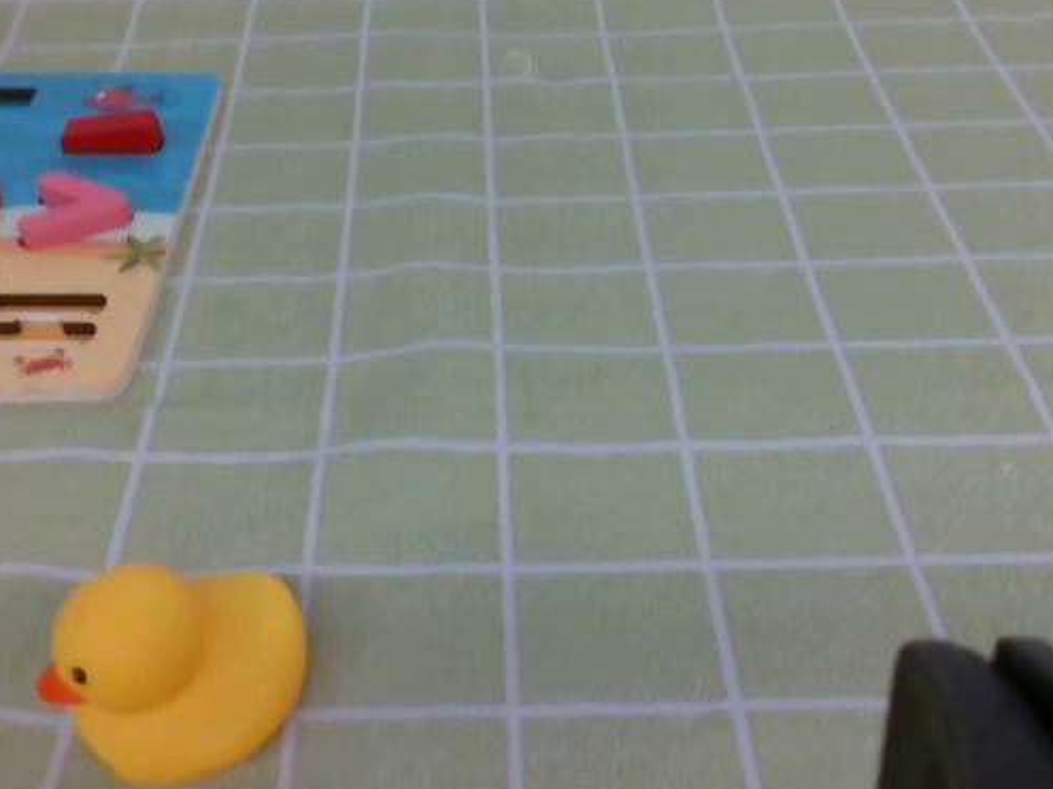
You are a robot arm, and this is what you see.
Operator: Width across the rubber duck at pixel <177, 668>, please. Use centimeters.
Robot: 6
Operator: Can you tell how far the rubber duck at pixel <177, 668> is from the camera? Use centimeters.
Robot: 28
